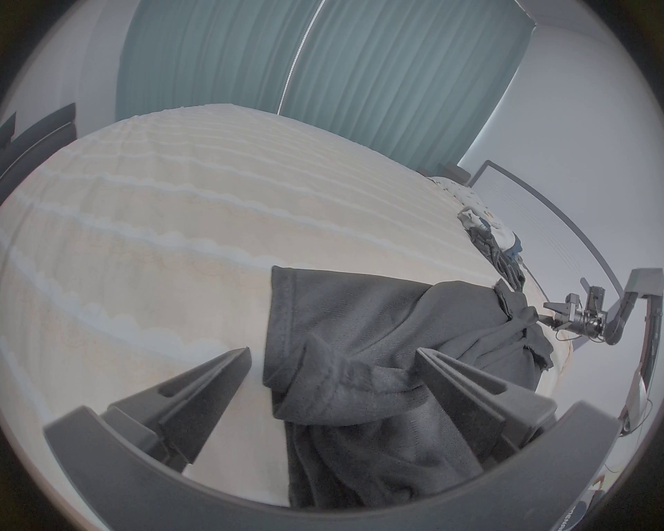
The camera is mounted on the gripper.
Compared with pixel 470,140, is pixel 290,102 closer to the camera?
Yes.
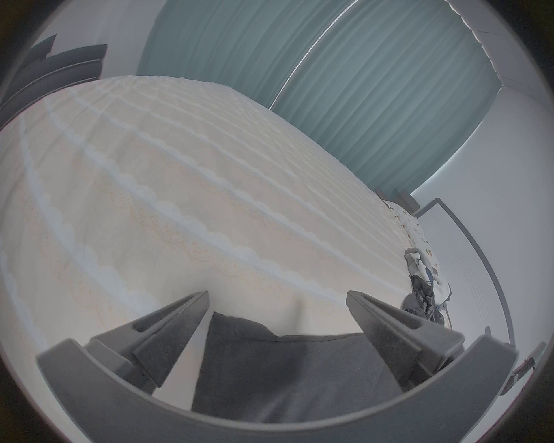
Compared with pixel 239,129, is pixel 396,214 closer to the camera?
No.
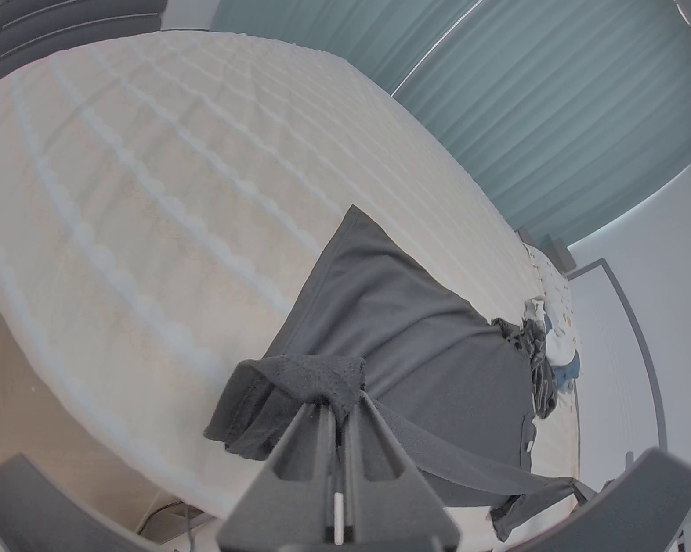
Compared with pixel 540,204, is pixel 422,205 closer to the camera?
Yes.
